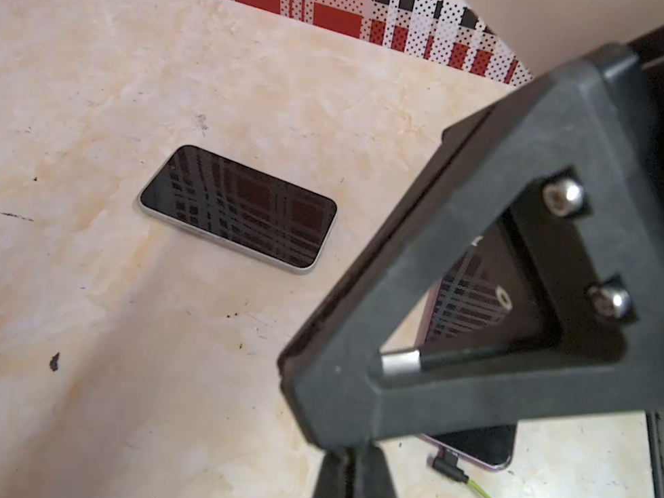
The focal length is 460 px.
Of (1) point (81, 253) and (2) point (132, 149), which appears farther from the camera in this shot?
(2) point (132, 149)

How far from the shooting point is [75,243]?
0.347 metres

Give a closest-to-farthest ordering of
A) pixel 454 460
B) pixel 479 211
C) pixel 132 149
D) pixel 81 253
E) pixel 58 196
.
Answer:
1. pixel 479 211
2. pixel 454 460
3. pixel 81 253
4. pixel 58 196
5. pixel 132 149

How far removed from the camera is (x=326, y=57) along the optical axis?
1.659ft

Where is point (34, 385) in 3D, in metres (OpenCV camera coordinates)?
(-0.179, 0.076, 0.291)

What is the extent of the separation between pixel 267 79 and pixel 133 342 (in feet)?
0.933

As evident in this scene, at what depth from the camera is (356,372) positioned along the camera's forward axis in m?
0.091

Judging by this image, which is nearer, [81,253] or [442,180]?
[442,180]

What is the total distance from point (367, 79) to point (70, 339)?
0.359 m

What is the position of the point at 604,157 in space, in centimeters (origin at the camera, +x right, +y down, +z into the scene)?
(5.1, -1.6, 8.2)

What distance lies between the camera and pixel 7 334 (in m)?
0.306

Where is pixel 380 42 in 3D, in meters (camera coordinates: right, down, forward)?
(0.067, -0.261, 0.596)

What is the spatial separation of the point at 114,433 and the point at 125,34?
0.397 metres

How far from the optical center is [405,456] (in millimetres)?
285

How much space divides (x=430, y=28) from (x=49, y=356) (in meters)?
0.513

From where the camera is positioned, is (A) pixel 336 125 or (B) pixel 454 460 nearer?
(B) pixel 454 460

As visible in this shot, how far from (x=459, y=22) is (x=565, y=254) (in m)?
0.533

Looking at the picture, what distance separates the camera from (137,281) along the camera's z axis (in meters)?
0.334

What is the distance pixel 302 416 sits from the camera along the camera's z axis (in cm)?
9.2

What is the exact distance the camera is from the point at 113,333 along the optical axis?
31.2 cm

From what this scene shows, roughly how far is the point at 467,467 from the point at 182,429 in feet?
0.569

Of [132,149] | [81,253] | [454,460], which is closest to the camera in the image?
[454,460]

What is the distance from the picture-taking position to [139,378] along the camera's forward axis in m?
0.298
